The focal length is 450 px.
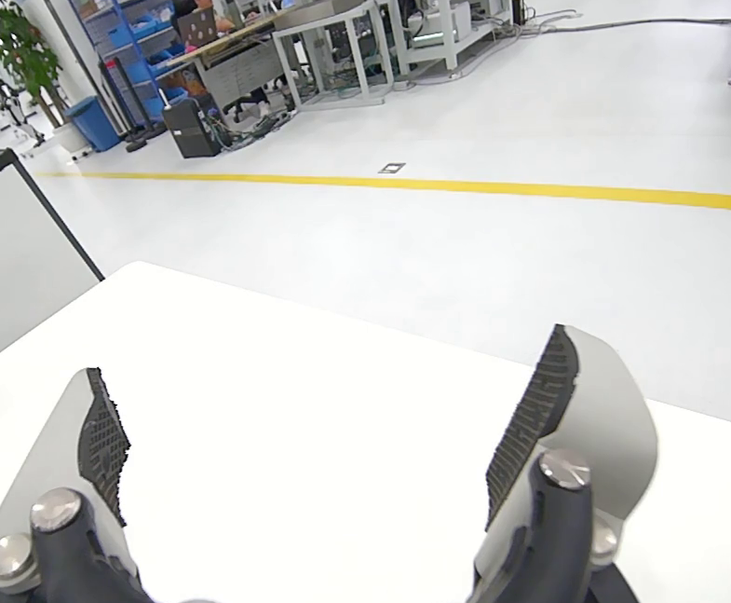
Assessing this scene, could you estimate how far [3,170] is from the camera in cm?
83.8

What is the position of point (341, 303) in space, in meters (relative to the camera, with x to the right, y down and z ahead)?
(-0.102, 0.007, 1.642)

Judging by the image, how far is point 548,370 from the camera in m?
0.101

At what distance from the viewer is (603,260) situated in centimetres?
148.4

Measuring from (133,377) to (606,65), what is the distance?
10.966 feet

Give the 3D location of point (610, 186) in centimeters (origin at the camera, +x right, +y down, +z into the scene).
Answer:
(95.1, -45.0, 181.4)

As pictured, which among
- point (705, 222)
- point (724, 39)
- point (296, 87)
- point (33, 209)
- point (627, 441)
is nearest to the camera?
point (627, 441)

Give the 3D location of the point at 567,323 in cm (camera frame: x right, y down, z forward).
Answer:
(57.5, 6.4, 130.8)

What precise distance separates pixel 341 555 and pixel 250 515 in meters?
0.089

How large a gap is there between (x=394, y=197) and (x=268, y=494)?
1.980m

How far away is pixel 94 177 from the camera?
4110 mm

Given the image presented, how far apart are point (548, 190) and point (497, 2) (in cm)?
281.5

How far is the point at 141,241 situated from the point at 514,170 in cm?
207.4

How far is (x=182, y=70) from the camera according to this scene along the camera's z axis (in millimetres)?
3721

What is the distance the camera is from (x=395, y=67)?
3720mm

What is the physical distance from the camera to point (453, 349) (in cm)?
44.0

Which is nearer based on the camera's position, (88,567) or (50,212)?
(88,567)

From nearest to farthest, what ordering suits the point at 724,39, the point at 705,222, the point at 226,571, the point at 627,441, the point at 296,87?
the point at 627,441, the point at 226,571, the point at 705,222, the point at 724,39, the point at 296,87

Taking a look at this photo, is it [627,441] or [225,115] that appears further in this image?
[225,115]

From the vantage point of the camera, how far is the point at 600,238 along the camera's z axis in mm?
1578

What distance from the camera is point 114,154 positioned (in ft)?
15.354

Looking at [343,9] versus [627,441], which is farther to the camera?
[343,9]

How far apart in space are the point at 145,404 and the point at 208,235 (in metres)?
2.092
